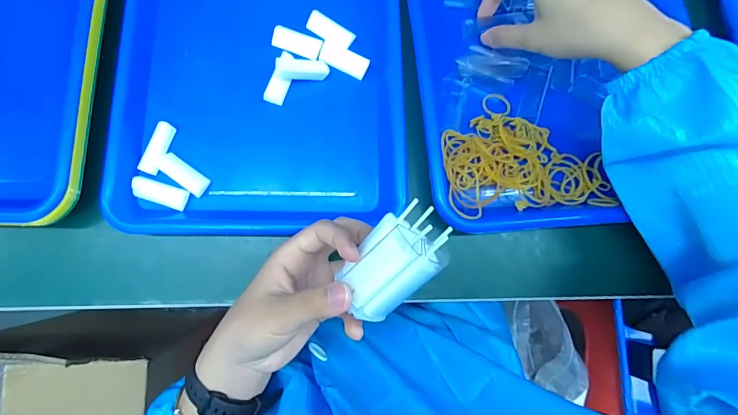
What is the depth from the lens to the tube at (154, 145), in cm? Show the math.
Edges: (169, 123), (145, 173)
Physical size across the view ~ 4.8 cm
Size in pixels = sqrt((169 - 145)**2 + (173 - 123)**2) = 55 px
Focal length ~ 400 px
Depth = focal length * physical size / size in pixels = 400 * 4.8 / 55 = 34.9 cm
